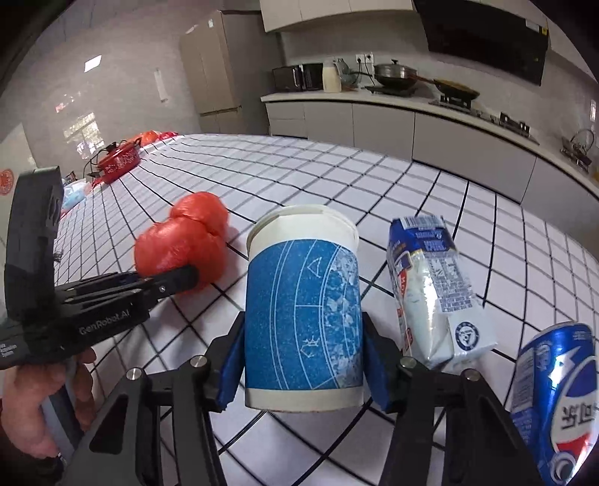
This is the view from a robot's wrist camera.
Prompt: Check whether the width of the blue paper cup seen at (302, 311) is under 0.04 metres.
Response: no

